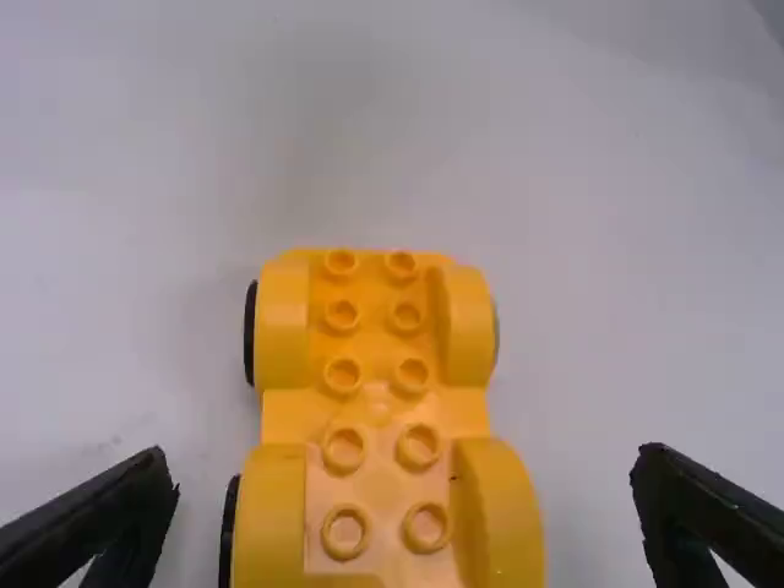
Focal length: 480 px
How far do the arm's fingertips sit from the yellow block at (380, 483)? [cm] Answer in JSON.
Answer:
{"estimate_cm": 0.7}
